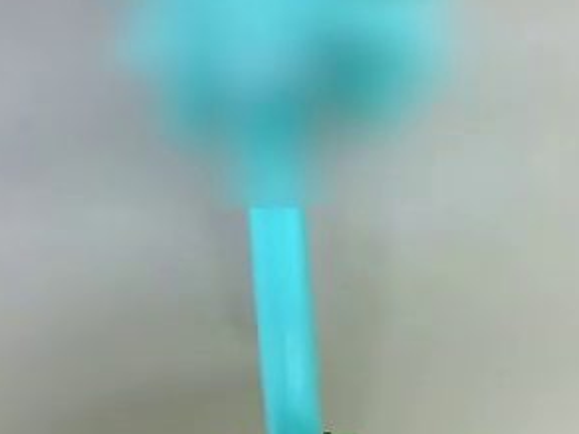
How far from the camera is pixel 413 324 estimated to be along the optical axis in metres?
0.229

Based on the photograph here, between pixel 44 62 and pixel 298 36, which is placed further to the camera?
pixel 44 62

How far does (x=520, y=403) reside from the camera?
0.234 metres

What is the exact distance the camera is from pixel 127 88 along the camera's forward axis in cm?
21.8

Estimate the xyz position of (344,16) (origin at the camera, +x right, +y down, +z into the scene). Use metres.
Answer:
(0.009, -0.033, 0.117)

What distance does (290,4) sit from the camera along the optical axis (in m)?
0.114

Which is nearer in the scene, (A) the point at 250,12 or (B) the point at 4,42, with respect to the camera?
(A) the point at 250,12

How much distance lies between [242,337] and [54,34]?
0.374 ft

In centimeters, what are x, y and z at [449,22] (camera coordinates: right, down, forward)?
(5.1, -6.3, 22.2)

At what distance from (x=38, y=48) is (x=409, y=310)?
14.5 cm

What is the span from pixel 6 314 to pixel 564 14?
0.209m

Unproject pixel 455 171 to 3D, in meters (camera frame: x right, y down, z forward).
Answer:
(0.053, -0.015, 0.226)

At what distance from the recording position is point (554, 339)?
23.3cm

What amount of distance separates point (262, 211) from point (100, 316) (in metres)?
0.123

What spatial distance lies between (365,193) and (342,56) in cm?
10.8

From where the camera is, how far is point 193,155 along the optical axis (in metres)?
0.220

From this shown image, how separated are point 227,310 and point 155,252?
0.095 feet

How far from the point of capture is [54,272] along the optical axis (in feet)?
0.726

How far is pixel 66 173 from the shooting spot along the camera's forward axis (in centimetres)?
21.9

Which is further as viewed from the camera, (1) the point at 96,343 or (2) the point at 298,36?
(1) the point at 96,343

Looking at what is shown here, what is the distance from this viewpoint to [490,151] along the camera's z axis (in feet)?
0.742
